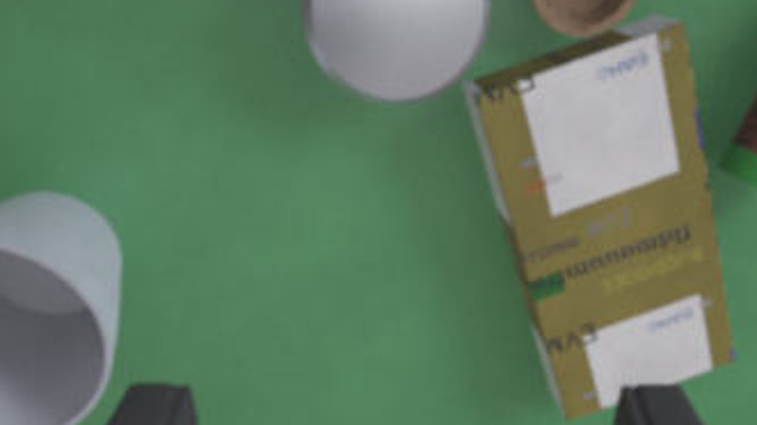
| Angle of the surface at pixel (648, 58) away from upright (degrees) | 90 |
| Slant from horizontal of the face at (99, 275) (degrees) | 82 |
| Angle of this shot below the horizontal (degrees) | 69 |
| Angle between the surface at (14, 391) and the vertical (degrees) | 8 |
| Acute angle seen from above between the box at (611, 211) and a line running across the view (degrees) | 71 |
